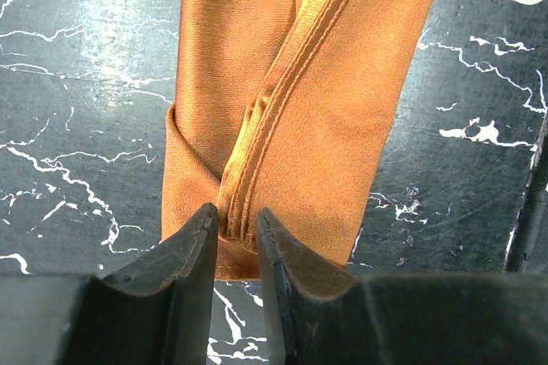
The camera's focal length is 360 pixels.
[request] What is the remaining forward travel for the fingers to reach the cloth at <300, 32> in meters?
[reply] 0.056 m
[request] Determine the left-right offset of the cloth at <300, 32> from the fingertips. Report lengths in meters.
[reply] 0.027 m to the right
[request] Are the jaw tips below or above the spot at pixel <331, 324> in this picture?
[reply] above
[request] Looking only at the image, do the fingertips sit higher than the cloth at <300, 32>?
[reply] no
